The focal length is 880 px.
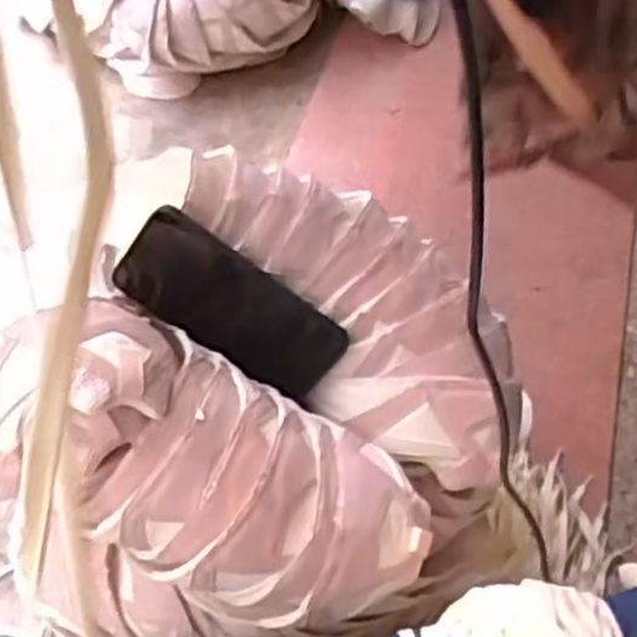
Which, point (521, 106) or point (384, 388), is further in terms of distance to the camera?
point (384, 388)

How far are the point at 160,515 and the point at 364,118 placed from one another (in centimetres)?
89.7

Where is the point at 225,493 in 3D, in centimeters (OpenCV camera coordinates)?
(-5.9, 11.2, 56.8)

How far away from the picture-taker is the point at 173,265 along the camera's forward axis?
2.163ft

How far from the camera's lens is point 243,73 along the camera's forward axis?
1436mm

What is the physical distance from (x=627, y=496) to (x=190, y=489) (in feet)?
2.037

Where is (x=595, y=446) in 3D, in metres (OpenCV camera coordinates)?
(0.331, 0.153, 1.033)

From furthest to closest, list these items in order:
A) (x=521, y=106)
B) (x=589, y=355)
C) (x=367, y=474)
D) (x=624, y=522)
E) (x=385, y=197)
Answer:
(x=385, y=197) > (x=589, y=355) > (x=624, y=522) > (x=367, y=474) > (x=521, y=106)

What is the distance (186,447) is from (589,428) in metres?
0.633

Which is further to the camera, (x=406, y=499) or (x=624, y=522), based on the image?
(x=624, y=522)

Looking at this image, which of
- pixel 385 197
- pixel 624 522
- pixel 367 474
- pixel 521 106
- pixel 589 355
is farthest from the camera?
pixel 385 197

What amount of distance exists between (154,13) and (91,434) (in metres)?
0.929

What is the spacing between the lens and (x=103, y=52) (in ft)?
4.745

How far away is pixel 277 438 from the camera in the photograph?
1.904ft

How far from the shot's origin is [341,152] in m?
1.299

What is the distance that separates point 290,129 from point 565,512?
0.704 m

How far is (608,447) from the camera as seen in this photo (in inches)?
40.67

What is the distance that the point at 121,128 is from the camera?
4.702 feet

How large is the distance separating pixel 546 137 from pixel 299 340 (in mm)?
375

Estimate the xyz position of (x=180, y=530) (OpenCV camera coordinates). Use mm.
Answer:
(-90, 139, 585)

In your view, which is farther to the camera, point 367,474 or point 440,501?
point 440,501

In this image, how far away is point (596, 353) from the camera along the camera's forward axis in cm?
110.1

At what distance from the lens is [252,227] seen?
2.133 ft
